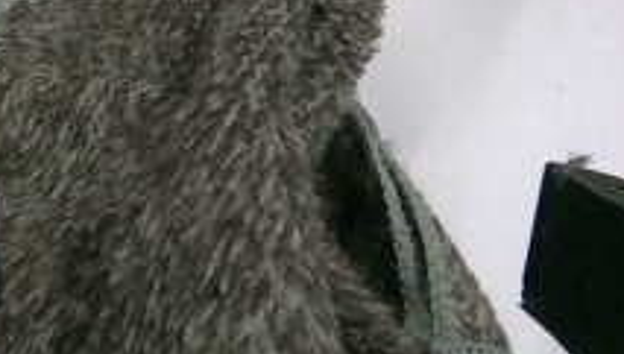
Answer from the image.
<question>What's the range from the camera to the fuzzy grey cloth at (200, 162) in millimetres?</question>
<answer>105 millimetres</answer>
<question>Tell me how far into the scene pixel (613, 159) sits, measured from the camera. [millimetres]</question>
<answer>214 millimetres</answer>
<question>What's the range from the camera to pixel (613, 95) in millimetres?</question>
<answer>225 millimetres</answer>
